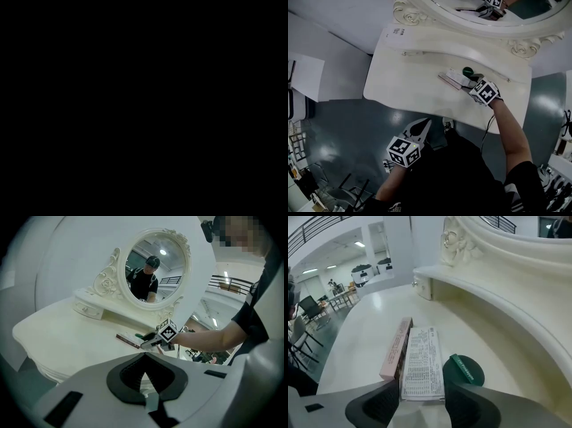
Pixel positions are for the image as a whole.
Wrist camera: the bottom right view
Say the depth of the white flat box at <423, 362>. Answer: approximately 0.121 m
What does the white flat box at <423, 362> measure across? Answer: approximately 0.052 m
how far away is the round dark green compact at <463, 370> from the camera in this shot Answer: approximately 0.106 m
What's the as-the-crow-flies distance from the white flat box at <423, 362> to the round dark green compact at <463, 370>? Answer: approximately 0.053 m
